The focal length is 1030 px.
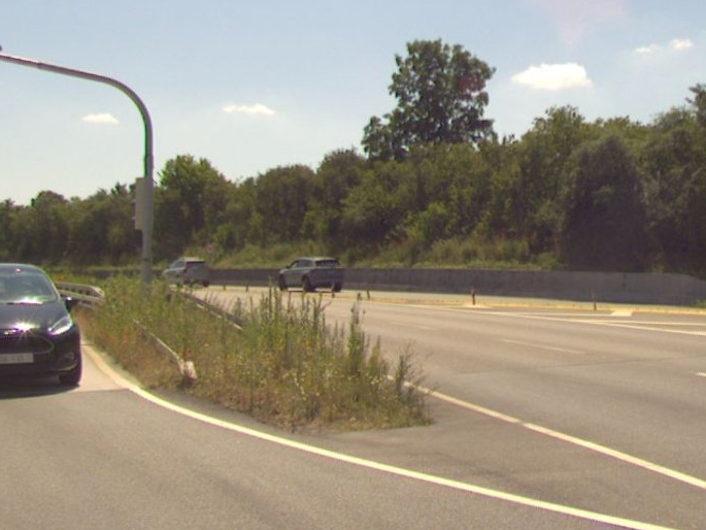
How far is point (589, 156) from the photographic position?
40.0 meters

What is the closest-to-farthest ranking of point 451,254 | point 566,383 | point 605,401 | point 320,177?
point 605,401
point 566,383
point 451,254
point 320,177

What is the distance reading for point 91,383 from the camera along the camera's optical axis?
13.6 meters

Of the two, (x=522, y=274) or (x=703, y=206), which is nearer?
(x=703, y=206)

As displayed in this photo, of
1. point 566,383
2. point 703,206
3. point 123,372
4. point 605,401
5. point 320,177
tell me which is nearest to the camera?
point 605,401

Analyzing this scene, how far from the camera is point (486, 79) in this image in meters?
63.0

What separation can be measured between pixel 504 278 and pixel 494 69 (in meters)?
23.8

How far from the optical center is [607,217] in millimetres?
39177

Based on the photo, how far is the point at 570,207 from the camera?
39591mm

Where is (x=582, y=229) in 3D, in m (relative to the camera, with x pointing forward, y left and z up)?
(39.52, -9.05, 1.33)

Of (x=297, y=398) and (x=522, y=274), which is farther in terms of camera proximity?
(x=522, y=274)

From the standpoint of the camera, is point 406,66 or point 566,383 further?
point 406,66

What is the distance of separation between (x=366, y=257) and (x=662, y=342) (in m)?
37.6

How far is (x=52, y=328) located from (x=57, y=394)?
4.76 feet

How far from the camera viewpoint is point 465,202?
49159 mm

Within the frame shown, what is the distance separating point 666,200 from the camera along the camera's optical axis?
3864cm

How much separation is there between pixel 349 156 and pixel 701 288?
30.7 m

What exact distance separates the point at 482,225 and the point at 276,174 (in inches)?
984

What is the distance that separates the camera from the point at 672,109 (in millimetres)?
38491

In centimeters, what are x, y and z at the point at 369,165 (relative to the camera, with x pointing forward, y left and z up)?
(6037, -111, 566)

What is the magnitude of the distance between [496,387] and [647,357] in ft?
12.3

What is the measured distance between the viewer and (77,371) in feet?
49.6

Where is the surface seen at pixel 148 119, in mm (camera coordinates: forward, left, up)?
(22824, 4336, 3082)
